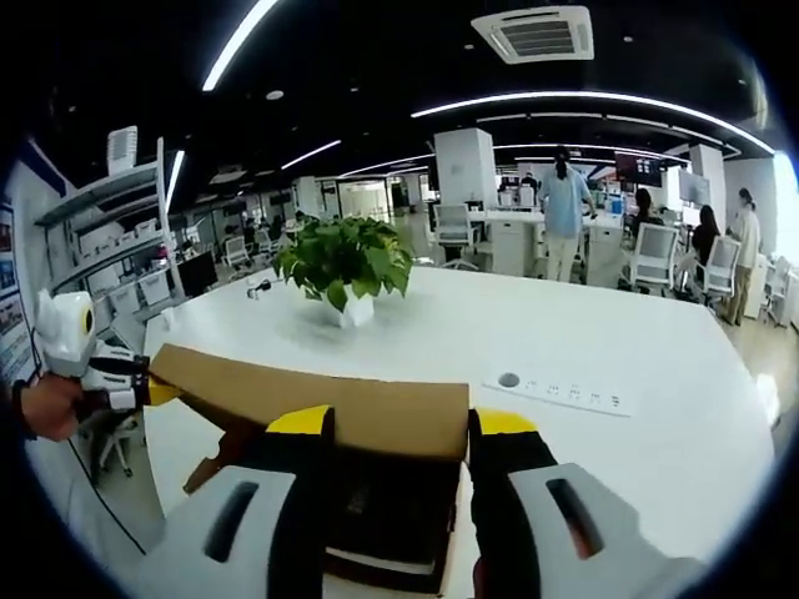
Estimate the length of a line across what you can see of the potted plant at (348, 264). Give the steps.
True size ≈ 26.0 cm
Endpoints: (320, 299), (384, 222)
Apparent size = √((384 - 320)² + (299 - 222)²) = 100 px
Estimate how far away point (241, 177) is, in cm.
504.4
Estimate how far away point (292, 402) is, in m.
0.12
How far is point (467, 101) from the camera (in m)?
3.11
